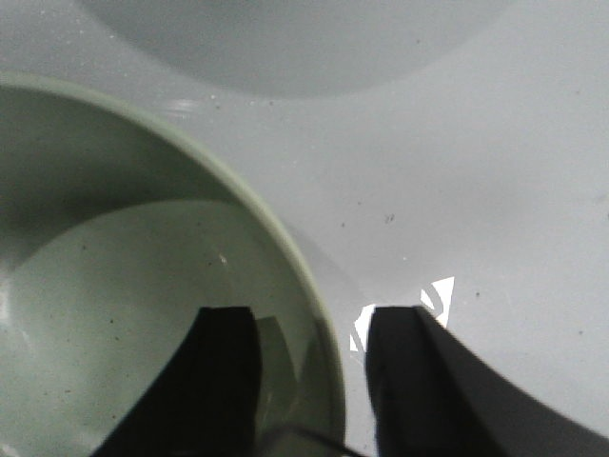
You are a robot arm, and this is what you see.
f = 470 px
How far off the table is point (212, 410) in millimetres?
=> Its height is 76mm.
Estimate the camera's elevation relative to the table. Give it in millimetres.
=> It's 147mm up.
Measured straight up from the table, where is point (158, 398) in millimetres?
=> It's 74mm up.
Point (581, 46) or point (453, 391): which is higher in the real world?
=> It's point (453, 391).
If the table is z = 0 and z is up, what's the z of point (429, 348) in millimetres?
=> Its height is 59mm.
